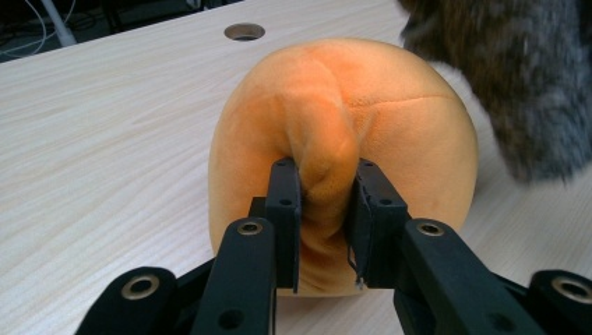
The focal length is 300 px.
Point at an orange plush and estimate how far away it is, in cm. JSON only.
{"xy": [342, 101], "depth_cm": 9.4}
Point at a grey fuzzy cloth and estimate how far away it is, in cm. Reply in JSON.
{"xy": [514, 42], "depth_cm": 12.2}
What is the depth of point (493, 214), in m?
0.205
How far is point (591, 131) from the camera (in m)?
0.123
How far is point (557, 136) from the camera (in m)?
0.124
